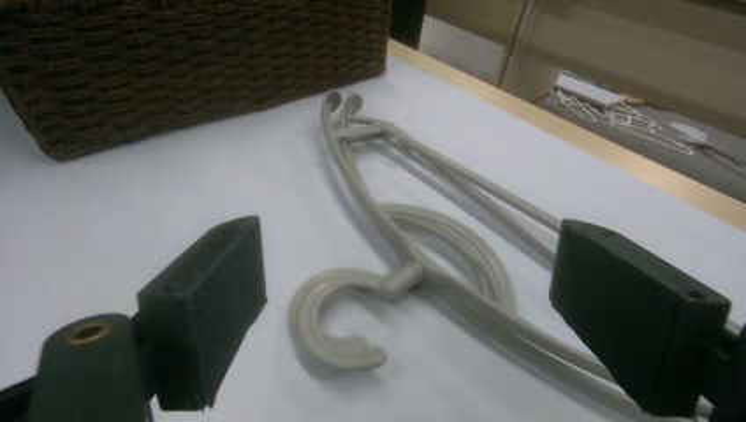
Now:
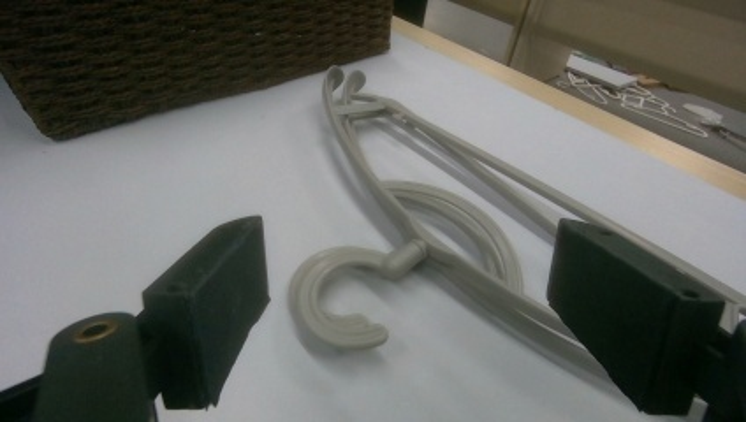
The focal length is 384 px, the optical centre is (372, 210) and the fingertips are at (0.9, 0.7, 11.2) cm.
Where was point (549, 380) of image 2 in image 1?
[543, 401]
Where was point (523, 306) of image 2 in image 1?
[516, 327]
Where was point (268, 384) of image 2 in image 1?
[269, 406]
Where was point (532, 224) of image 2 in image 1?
[526, 246]
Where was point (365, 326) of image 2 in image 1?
[363, 347]
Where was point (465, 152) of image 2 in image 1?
[459, 175]
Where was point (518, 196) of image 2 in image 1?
[511, 219]
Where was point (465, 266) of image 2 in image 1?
[460, 288]
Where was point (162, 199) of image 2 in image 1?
[163, 219]
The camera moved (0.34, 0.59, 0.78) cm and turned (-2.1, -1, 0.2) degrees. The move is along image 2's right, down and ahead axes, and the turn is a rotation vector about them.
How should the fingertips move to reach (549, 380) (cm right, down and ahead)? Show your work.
Same point in image 1: (543, 401)
Lens distortion: small
With the camera's turn undone = (543, 401) rotated by (2.1, 1, -0.2) degrees = (549, 385)
Parallax in y = 385 − 380 = 5 px, too small to triangulate
Depth by eye ≈ 19.7 cm
Right of the camera = (x − centre x) × depth ÷ focal length = (549 − 372) × 19.7 ÷ 384 = 9.1 cm
Down from the camera = (y − centre y) × depth ÷ focal length = (380 − 210) × 19.7 ÷ 384 = 8.7 cm
Offset = (right, down, depth) − fingertips = (9.1, 8.7, 19.7) − (0.9, 0.7, 11.2) = (8.2, 8.0, 8.5) cm
Is that point where the fingertips would close? no
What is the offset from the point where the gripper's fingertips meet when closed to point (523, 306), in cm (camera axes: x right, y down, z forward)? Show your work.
Same point in image 1: (516, 327)
Lens distortion: small
With the camera's turn undone = (516, 327) rotated by (2.1, 1, -0.2) degrees = (523, 312)
Parallax in y = 312 − 306 = 6 px, too small to triangulate
Depth by eye ≈ 20.8 cm
Right of the camera = (x − centre x) × depth ÷ focal length = (523 − 372) × 20.8 ÷ 384 = 8.2 cm
Down from the camera = (y − centre y) × depth ÷ focal length = (306 − 210) × 20.8 ÷ 384 = 5.2 cm
Offset = (right, down, depth) − fingertips = (8.2, 5.2, 20.8) − (0.9, 0.7, 11.2) = (7.3, 4.5, 9.6) cm
Is that point where the fingertips would close? no
